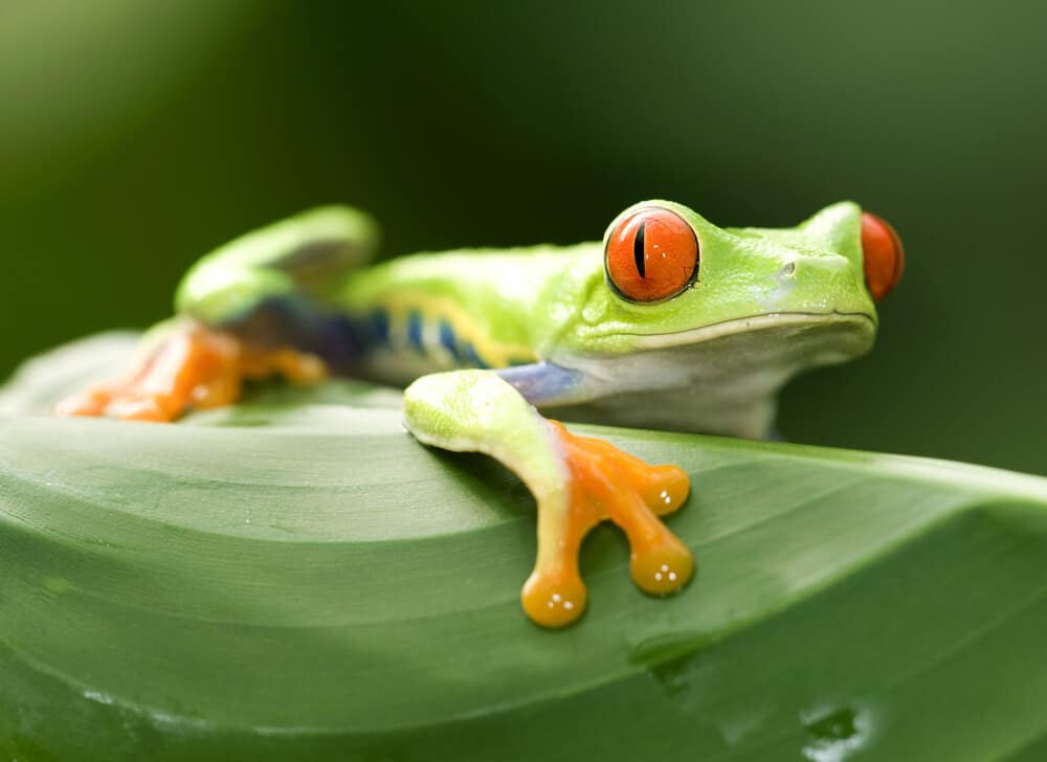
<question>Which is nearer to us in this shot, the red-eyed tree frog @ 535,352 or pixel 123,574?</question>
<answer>Pixel 123,574.</answer>
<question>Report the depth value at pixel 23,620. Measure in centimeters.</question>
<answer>7.4 cm.</answer>
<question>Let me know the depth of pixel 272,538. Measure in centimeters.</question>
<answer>7.5 cm.</answer>
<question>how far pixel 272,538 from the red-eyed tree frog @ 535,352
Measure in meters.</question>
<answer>0.028 m.</answer>
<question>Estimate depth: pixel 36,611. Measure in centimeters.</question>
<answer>7.4 cm.</answer>
